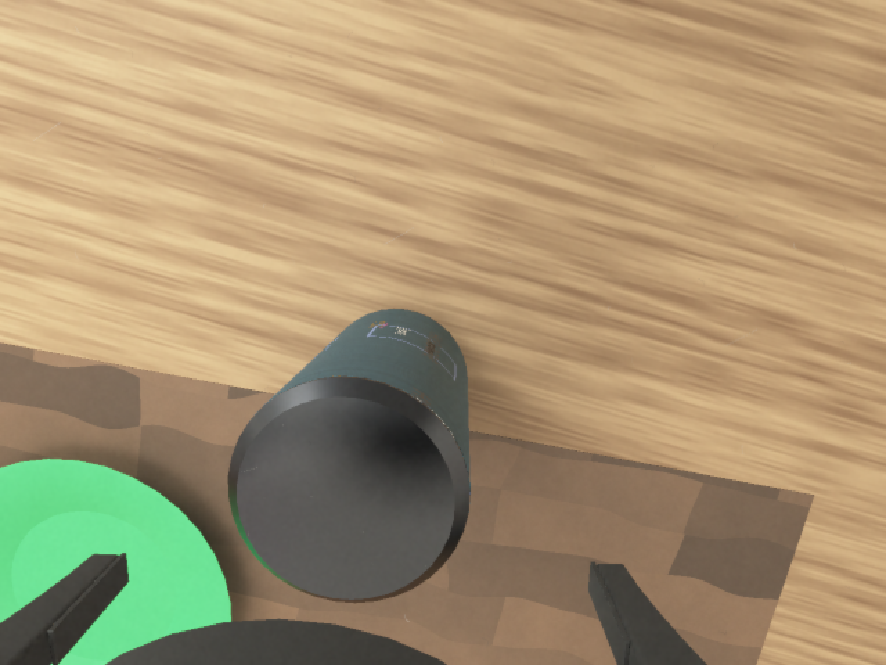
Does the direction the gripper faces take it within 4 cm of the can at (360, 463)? Yep.
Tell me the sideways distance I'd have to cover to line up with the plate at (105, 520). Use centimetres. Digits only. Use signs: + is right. -15.0
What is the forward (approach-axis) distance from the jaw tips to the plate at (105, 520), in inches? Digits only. 5.8
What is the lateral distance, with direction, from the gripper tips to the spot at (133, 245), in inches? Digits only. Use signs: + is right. -4.9
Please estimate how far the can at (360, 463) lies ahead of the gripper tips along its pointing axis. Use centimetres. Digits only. 2.4
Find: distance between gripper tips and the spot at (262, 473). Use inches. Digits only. 1.6
